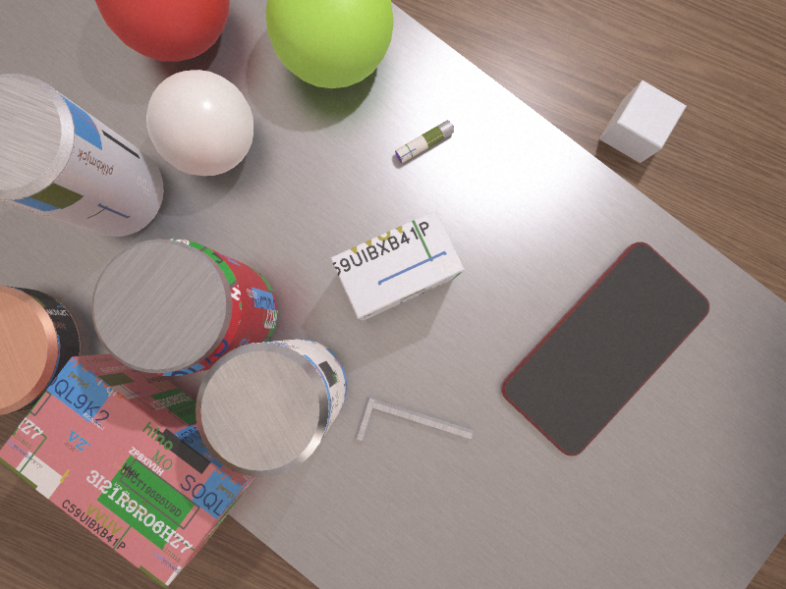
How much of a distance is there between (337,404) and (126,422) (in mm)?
121

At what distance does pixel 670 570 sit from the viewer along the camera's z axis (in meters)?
0.391

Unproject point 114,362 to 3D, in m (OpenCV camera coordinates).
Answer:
(-0.178, 0.044, 0.362)

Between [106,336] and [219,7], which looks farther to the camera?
[219,7]

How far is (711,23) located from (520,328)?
26.8 centimetres

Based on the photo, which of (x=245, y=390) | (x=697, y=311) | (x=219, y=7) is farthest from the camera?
(x=697, y=311)

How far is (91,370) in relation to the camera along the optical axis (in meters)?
0.328

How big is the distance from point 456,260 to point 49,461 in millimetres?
261

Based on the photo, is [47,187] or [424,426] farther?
[424,426]

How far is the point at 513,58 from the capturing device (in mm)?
416

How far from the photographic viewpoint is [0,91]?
0.940 ft

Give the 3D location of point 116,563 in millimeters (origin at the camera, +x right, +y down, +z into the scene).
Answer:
(-192, 187, 393)

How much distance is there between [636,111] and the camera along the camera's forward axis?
37.9cm

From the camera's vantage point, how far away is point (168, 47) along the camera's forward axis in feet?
1.203

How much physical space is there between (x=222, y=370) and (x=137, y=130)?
229 mm

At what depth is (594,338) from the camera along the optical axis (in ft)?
1.288

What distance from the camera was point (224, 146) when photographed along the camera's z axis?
358mm
